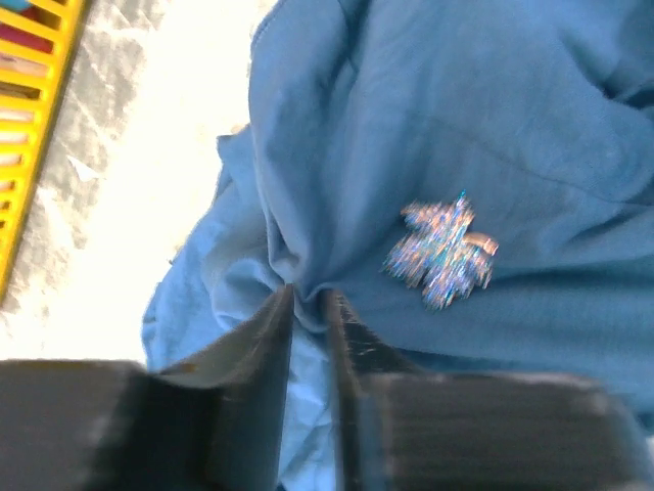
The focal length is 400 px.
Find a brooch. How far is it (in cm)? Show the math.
Location: (441, 256)
Opposite edges: (408, 205), (466, 297)
Span in the image = √((466 - 408)² + (297 - 205)²) = 109 px
Actual span ≈ 4.7 cm
Distance from the camera = focal length · actual span / span in the image = 400 · 4.7 / 109 = 17.2 cm
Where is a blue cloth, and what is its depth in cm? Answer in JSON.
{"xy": [389, 102], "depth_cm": 16.7}
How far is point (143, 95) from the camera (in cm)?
24.3
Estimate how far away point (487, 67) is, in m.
0.16
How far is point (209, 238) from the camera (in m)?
0.20
